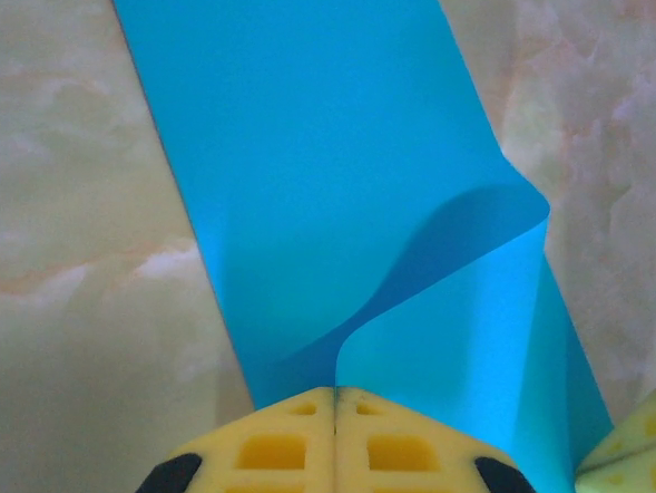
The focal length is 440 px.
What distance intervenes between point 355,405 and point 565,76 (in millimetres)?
149

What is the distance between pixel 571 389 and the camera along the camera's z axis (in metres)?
0.129

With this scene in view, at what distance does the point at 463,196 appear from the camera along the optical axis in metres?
0.129

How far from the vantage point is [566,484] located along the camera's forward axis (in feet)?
0.396

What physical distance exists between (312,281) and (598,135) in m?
0.131

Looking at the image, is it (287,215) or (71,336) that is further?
(287,215)

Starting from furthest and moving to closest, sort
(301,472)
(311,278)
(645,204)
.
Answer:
(645,204) > (311,278) > (301,472)

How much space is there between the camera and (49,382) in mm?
80

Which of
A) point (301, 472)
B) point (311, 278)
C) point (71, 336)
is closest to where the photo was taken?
point (301, 472)

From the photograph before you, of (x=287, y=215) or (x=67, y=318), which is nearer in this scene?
(x=67, y=318)

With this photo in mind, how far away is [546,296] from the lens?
0.133m

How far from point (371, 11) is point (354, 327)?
93mm

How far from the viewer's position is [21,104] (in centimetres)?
8.8

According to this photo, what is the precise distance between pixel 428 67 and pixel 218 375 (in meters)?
0.106

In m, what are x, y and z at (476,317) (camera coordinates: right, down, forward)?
(0.041, 0.020, 0.121)

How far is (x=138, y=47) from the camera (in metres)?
0.099

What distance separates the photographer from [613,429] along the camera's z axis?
12.4 cm

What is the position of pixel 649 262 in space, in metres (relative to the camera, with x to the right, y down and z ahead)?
(0.118, 0.006, 0.158)

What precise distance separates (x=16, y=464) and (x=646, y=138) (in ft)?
0.735

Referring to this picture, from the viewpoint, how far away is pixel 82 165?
3.54 inches

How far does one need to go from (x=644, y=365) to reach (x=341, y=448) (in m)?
0.131

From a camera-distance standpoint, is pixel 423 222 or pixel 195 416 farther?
pixel 423 222

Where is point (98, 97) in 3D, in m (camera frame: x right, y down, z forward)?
(-0.050, -0.032, 0.094)
